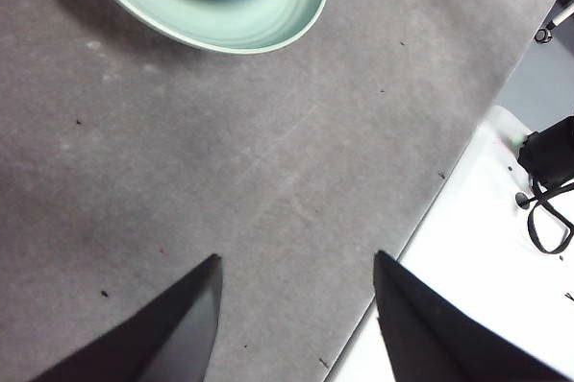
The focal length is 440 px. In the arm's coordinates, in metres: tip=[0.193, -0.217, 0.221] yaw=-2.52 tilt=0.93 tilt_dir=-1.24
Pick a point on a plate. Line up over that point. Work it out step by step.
Plate: pixel (274, 20)
Spot straight below the gripper: (194, 348)
Error right in the image ≈ 0.032 m
Error up in the image ≈ 0.265 m
Image right, in the arm's axes = (cos(yaw), sin(yaw)) = (cos(-2.52), sin(-2.52)) = (-0.813, -0.582)
Image up, in the arm's axes = (-sin(yaw), cos(yaw)) = (0.582, -0.813)
Move = error right * image right + error up * image up = 0.032 * (-0.813, -0.582) + 0.265 * (0.582, -0.813) = (0.128, -0.234) m
Goal = tip + move = (0.193, -0.217) + (0.128, -0.234) = (0.321, -0.451) m
Distance to move = sqrt(0.128^2 + (-0.234)^2) = 0.267 m
Lined up before moving (within 0.02 m)? 0.267 >= 0.02, so no
